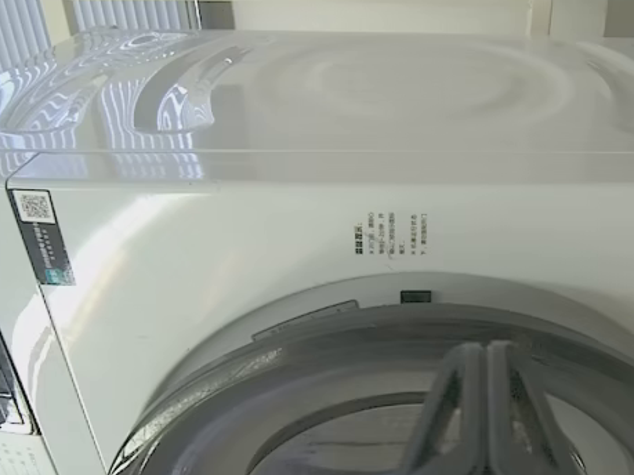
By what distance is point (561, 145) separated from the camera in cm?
39.3

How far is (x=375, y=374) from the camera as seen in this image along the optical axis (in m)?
0.400

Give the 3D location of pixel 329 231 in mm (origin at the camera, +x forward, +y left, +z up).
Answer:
(391, -8, 3)

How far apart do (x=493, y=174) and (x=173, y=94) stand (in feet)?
0.789

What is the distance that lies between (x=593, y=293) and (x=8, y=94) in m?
0.433

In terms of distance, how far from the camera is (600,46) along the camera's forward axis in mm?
551

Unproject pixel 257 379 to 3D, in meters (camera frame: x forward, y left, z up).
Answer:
(0.405, 0.033, -0.082)

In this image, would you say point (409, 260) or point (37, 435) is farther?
point (37, 435)

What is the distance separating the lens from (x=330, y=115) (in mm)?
454

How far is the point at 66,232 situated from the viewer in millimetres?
415

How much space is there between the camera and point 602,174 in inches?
14.22

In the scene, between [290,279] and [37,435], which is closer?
[290,279]

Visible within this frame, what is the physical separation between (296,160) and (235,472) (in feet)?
0.740

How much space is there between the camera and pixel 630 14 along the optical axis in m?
0.854

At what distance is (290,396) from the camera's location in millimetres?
420

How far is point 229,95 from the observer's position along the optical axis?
19.30 inches

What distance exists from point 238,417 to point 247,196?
142mm

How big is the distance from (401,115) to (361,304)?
5.31 inches

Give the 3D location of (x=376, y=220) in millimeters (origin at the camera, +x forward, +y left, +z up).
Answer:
(383, -33, 10)

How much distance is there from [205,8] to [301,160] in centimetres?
66.7
